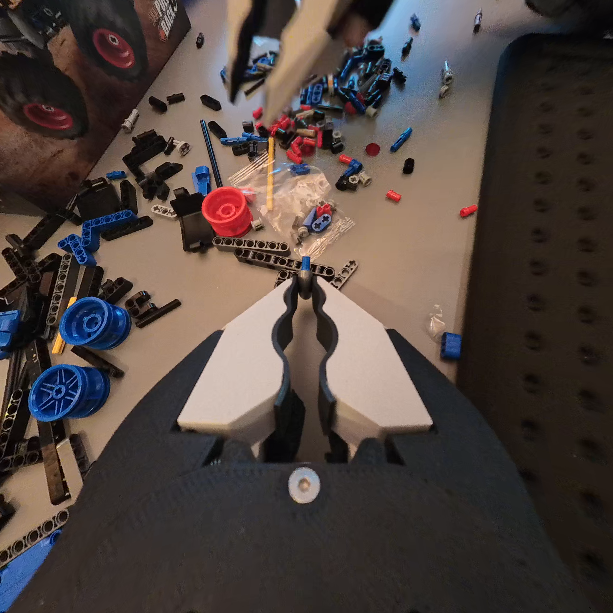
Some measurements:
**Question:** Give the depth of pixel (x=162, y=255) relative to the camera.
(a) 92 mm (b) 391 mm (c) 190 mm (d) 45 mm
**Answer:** c

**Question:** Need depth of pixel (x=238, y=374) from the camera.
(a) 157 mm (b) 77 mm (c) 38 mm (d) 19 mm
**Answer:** b

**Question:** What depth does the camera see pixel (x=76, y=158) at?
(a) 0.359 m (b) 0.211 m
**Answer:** b

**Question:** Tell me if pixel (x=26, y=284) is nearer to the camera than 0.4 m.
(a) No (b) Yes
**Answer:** b

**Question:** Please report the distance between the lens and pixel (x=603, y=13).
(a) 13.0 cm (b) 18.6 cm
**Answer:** b

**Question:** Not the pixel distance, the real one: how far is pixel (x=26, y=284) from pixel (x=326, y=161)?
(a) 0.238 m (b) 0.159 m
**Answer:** a

